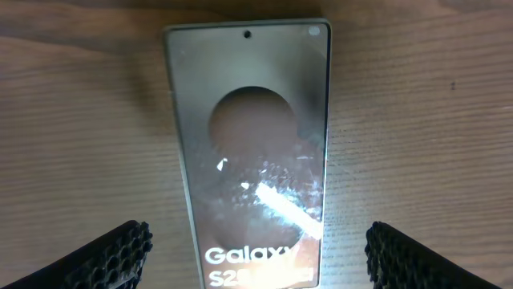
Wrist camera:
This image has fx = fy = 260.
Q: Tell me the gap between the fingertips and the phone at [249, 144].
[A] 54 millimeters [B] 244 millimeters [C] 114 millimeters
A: [A]
